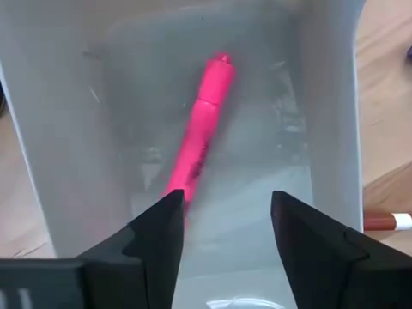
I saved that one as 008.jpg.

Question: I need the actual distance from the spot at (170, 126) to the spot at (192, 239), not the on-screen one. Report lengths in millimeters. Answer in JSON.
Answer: {"estimate_mm": 80}

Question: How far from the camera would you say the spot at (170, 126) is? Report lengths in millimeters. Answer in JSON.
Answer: {"estimate_mm": 178}

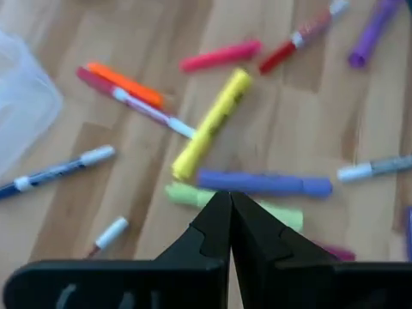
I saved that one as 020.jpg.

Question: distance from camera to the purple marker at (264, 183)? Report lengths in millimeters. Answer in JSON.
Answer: {"estimate_mm": 245}

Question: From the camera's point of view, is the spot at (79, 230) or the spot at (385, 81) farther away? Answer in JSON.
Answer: {"estimate": "spot at (385, 81)"}

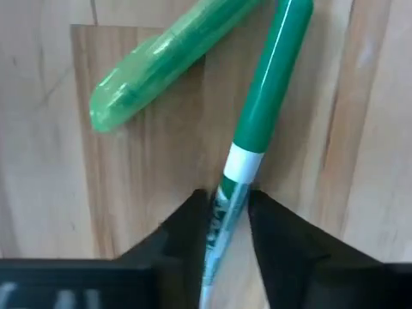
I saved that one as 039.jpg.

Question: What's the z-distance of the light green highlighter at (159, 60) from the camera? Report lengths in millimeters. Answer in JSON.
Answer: {"estimate_mm": 76}

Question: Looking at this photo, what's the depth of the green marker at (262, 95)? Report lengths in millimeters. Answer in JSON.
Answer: {"estimate_mm": 76}

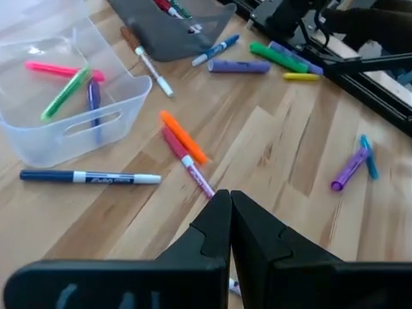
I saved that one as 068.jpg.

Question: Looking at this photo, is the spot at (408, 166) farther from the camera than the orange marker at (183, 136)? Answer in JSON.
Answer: {"estimate": true}

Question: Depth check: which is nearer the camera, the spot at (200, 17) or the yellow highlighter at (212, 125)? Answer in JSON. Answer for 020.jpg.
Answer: {"estimate": "yellow highlighter at (212, 125)"}

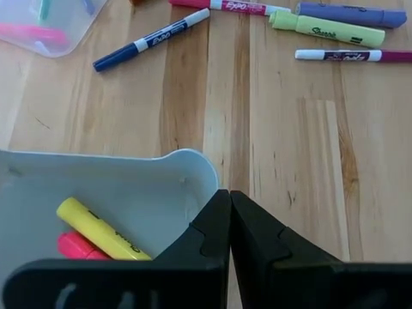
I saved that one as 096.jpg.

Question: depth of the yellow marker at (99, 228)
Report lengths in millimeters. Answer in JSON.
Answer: {"estimate_mm": 215}

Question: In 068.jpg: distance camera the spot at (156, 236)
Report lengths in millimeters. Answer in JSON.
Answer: {"estimate_mm": 287}

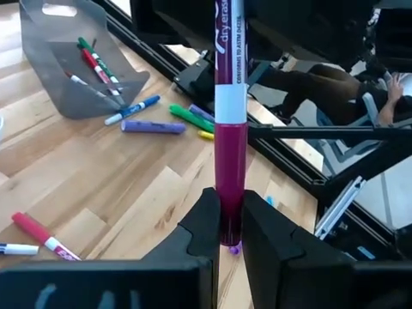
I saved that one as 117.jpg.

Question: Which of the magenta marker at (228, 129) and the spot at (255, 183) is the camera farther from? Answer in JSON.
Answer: {"estimate": "spot at (255, 183)"}

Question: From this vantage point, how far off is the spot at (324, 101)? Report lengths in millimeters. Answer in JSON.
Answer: {"estimate_mm": 1963}

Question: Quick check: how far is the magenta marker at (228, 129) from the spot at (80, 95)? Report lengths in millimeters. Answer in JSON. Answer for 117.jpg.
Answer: {"estimate_mm": 351}

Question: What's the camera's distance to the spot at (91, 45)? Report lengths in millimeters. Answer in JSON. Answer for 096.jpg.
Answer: {"estimate_mm": 291}

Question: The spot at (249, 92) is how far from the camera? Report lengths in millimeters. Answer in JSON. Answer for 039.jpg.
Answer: {"estimate_mm": 78}

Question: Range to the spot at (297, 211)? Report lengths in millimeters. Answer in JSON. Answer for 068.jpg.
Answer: {"estimate_mm": 369}

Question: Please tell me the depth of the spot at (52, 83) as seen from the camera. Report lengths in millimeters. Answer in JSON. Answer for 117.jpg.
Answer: {"estimate_mm": 406}

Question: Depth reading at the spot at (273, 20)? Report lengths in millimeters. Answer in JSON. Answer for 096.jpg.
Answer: {"estimate_mm": 304}

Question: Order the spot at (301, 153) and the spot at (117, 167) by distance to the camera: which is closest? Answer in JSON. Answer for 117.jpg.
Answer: {"estimate": "spot at (117, 167)"}

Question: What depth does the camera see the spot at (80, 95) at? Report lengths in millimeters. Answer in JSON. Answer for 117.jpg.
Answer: {"estimate_mm": 386}

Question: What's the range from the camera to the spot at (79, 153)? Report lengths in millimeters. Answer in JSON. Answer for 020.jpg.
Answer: {"estimate_mm": 264}

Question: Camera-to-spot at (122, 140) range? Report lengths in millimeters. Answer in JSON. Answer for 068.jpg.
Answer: {"estimate_mm": 330}

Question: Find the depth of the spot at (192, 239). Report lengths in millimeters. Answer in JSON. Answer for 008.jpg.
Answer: {"estimate_mm": 194}

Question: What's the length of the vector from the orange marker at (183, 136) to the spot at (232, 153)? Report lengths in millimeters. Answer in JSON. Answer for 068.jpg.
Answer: {"estimate_mm": 74}

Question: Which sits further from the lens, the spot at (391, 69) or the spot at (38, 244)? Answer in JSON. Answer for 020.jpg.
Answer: {"estimate": "spot at (391, 69)"}

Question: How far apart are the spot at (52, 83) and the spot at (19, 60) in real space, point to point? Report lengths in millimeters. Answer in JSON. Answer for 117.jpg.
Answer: {"estimate_mm": 93}

